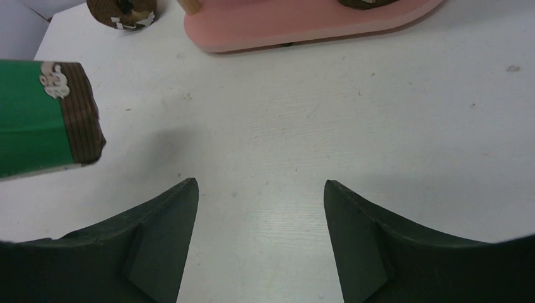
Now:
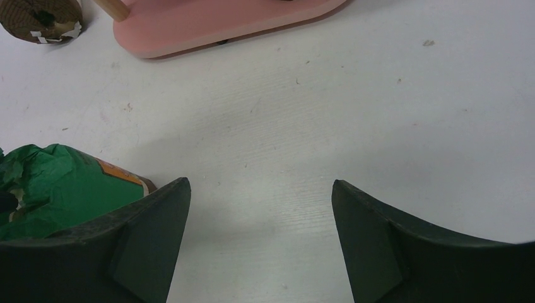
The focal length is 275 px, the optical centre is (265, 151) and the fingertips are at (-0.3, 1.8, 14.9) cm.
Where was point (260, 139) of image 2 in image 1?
[314, 145]
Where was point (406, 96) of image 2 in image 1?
[478, 123]
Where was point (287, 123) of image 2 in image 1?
[344, 133]
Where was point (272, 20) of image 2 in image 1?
[342, 28]
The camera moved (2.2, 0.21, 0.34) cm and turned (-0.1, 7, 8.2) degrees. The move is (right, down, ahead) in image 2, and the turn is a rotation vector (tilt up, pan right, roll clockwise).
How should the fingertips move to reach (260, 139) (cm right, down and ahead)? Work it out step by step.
In image 1: (314, 145)
Lens distortion: small
Corrected for the turn = (314, 145) rotated by (0.1, -7, -8.2) degrees = (279, 140)
Shift in x = 279 - 260 = 19 px
Pixels from centre = 279 - 265 = 14 px
Depth = (focal length * move right - pixels from centre * move ahead) / shift = (275 * 2.2 - 14 * 0.34) / 19 = (605 - 4.76) / 19 = 600.24 / 19 = 31.6 cm
Right of the camera = (x - centre x) * depth / focal length = (260 - 265) * 31.6 / 275 = -0.6 cm
Down from the camera = (y - centre y) * depth / focal length = (139 - 151) * 31.6 / 275 = -1.4 cm
From the fingertips = (right, down, depth) - fingertips = (-0.6, -1.4, 31.6) - (-0.3, 1.8, 14.9) = (-0.3, -3.2, 16.7) cm
Would the fingertips close on that exact spot? no
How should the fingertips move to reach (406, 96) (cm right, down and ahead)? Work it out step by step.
In image 1: (478, 123)
Lens distortion: small, but the parallax is too slight for a reliable depth
Depth by eye: about 28.2 cm
Right of the camera = (x - centre x) * depth / focal length = (406 - 265) * 28.2 / 275 = 14.5 cm
Down from the camera = (y - centre y) * depth / focal length = (96 - 151) * 28.2 / 275 = -5.6 cm
From the fingertips = (right, down, depth) - fingertips = (14.5, -5.6, 28.2) - (-0.3, 1.8, 14.9) = (14.8, -7.4, 13.3) cm
Would the fingertips close on that exact spot? no
